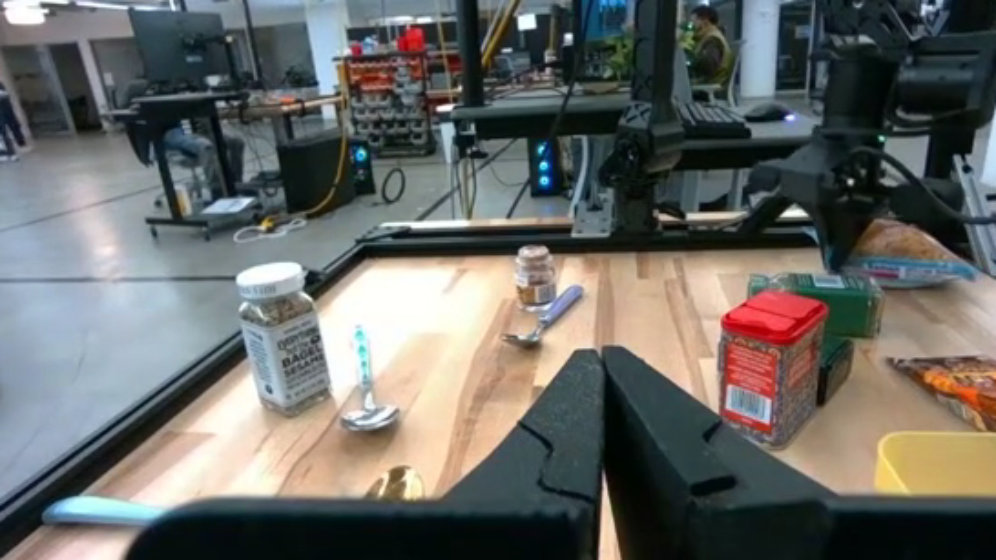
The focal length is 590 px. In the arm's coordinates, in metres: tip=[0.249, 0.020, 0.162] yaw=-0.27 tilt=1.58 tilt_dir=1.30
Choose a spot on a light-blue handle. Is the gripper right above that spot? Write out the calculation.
Light-blue handle: at (86, 509)
Spot straight below the gripper: below the image
Gap right in the image ≈ -0.293 m
Gap up in the image ≈ 0.178 m
Image right, in the arm's axes = (cos(yaw), sin(yaw)) = (cos(-0.27), sin(-0.27)) = (0.964, -0.267)
Image up, in the arm's axes = (-sin(yaw), cos(yaw)) = (0.267, 0.964)
Move = gap right × image right + gap up × image up = -0.293 × (0.964, -0.267) + 0.178 × (0.267, 0.964) = (-0.235, 0.250) m
New position = tip + move = (0.249, 0.020) + (-0.235, 0.250) = (0.014, 0.270) m
Length of the move = √((-0.235)² + 0.250²) = 0.343 m
Lined up (within 0.02 m)? 0.343 ≥ 0.02, so no
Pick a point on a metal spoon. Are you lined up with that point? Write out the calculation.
Metal spoon: at (528, 342)
Spot straight below the gripper: below the image
Gap right in the image ≈ -0.038 m
Gap up in the image ≈ 0.371 m
Image right, in the arm's axes = (cos(yaw), sin(yaw)) = (cos(-0.27), sin(-0.27)) = (0.964, -0.267)
Image up, in the arm's axes = (-sin(yaw), cos(yaw)) = (0.267, 0.964)
Move = gap right × image right + gap up × image up = -0.038 × (0.964, -0.267) + 0.371 × (0.267, 0.964) = (0.062, 0.368) m
New position = tip + move = (0.249, 0.020) + (0.062, 0.368) = (0.311, 0.388) m
Length of the move = √(0.062² + 0.368²) = 0.373 m
Lined up (within 0.02 m)? 0.373 ≥ 0.02, so no
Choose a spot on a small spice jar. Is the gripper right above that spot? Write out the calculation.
Small spice jar: at (276, 311)
Spot straight below the gripper: below the image
Gap right in the image ≈ -0.212 m
Gap up in the image ≈ 0.292 m
Image right, in the arm's axes = (cos(yaw), sin(yaw)) = (cos(-0.27), sin(-0.27)) = (0.964, -0.267)
Image up, in the arm's axes = (-sin(yaw), cos(yaw)) = (0.267, 0.964)
Move = gap right × image right + gap up × image up = -0.212 × (0.964, -0.267) + 0.292 × (0.267, 0.964) = (-0.126, 0.338) m
New position = tip + move = (0.249, 0.020) + (-0.126, 0.338) = (0.123, 0.358) m
Length of the move = √((-0.126)² + 0.338²) = 0.361 m
Lined up (within 0.02 m)? 0.361 ≥ 0.02, so no
